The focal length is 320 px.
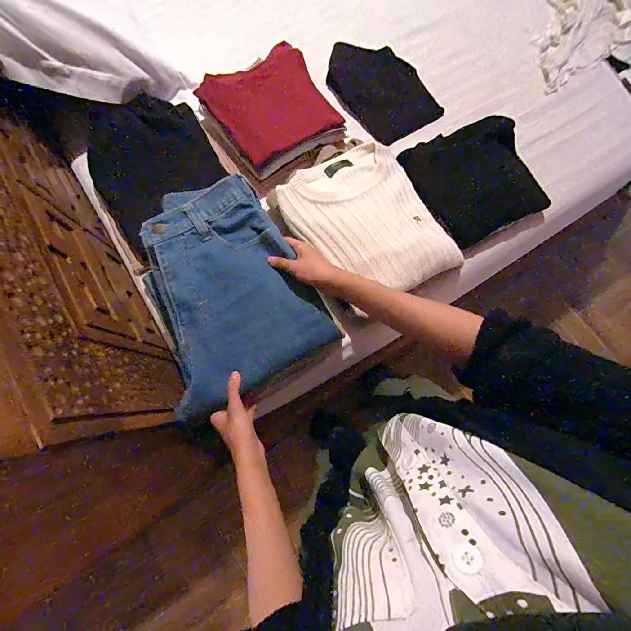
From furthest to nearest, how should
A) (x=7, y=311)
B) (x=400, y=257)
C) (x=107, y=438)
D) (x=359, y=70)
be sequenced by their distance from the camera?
(x=359, y=70) > (x=400, y=257) > (x=107, y=438) > (x=7, y=311)

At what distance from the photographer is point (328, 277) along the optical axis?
0.428 m

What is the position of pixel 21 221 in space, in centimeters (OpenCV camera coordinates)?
(-35.6, -11.3, 38.7)

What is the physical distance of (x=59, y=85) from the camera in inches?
21.78

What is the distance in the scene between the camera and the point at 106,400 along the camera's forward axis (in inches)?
13.63

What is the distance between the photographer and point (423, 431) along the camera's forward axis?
0.267 m

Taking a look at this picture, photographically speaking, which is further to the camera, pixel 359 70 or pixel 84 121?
pixel 359 70

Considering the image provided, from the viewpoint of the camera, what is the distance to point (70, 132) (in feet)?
1.910

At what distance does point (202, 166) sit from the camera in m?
0.742

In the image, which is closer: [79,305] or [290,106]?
[79,305]

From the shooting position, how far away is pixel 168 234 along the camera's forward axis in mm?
459

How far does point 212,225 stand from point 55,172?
0.350 meters

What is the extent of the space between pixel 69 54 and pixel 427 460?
2.664 feet

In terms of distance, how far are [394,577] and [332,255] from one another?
0.437 metres

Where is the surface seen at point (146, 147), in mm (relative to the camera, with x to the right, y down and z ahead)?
(-355, -353, 673)

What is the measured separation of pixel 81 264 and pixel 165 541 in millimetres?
386

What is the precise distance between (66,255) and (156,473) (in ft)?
1.051

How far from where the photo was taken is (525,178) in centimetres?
62.4

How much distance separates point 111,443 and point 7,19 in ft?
2.106

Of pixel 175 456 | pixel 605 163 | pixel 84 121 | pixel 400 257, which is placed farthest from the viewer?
pixel 605 163

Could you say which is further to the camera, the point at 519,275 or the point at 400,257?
the point at 519,275

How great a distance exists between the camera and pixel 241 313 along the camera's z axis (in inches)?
18.46

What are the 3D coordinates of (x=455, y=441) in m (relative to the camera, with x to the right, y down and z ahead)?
(0.100, 0.090, 0.230)
